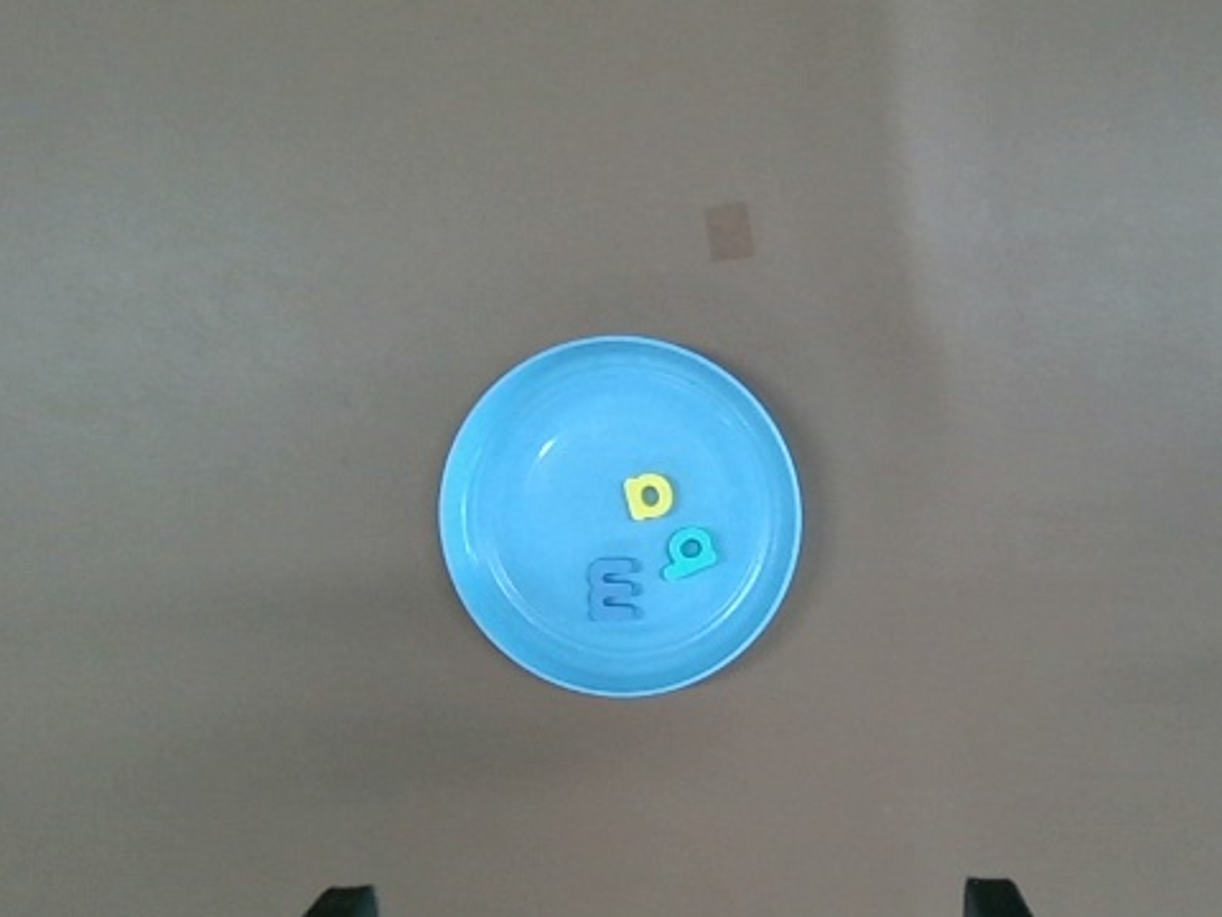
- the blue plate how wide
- 7.8 inches
